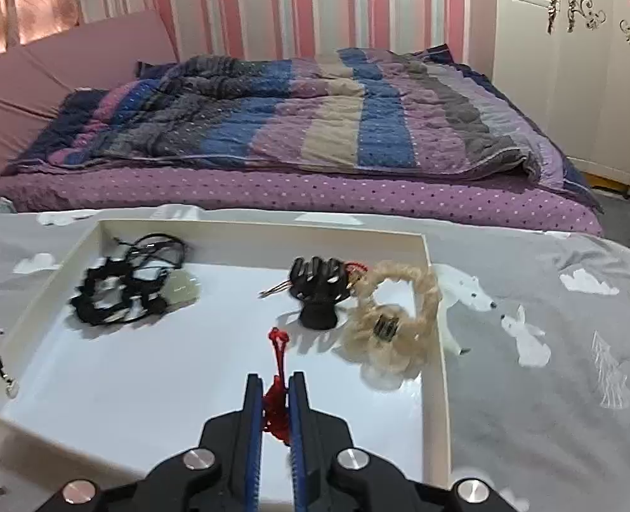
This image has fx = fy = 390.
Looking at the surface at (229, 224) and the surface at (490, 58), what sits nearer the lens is the surface at (229, 224).
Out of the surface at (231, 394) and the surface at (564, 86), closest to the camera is the surface at (231, 394).
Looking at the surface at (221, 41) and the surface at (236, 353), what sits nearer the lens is the surface at (236, 353).
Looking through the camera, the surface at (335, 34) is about 2.4 meters away.
